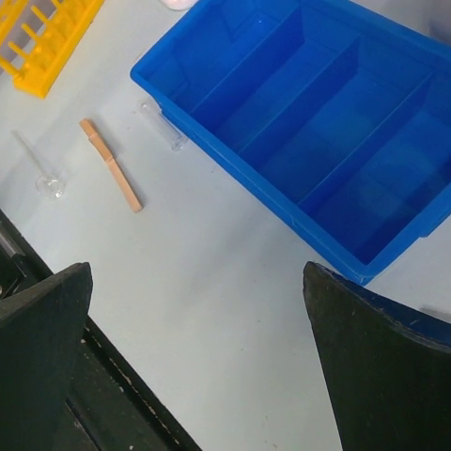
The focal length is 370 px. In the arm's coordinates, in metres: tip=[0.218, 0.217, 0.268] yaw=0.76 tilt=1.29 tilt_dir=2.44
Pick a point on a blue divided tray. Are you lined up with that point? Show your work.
Blue divided tray: at (351, 121)
Spot straight below the gripper: (283, 331)
Offset right in the image ≈ 0.096 m
Offset up in the image ≈ 0.217 m
Image right, in the arm's axes = (cos(yaw), sin(yaw)) = (cos(0.76), sin(0.76)) = (0.725, 0.689)
Image up, in the arm's axes = (-sin(yaw), cos(yaw)) = (-0.689, 0.725)
Move = offset right × image right + offset up × image up = 0.096 × (0.725, 0.689) + 0.217 × (-0.689, 0.725) = (-0.080, 0.223) m
New position = tip + move = (0.218, 0.217) + (-0.080, 0.223) = (0.138, 0.440) m
Distance to move = √((-0.080)² + 0.223²) = 0.237 m
Lined up (within 0.02 m)? 0.237 ≥ 0.02, so no
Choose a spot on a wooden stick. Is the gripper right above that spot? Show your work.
Wooden stick: at (86, 124)
Spot straight below the gripper: (283, 331)
Offset right in the image ≈ -0.249 m
Offset up in the image ≈ 0.293 m
Image right, in the arm's axes = (cos(yaw), sin(yaw)) = (cos(0.76), sin(0.76)) = (0.725, 0.689)
Image up, in the arm's axes = (-sin(yaw), cos(yaw)) = (-0.689, 0.725)
Move = offset right × image right + offset up × image up = -0.249 × (0.725, 0.689) + 0.293 × (-0.689, 0.725) = (-0.382, 0.041) m
New position = tip + move = (0.218, 0.217) + (-0.382, 0.041) = (-0.164, 0.258) m
Distance to move = √((-0.382)² + 0.041²) = 0.384 m
Lined up (within 0.02 m)? 0.384 ≥ 0.02, so no
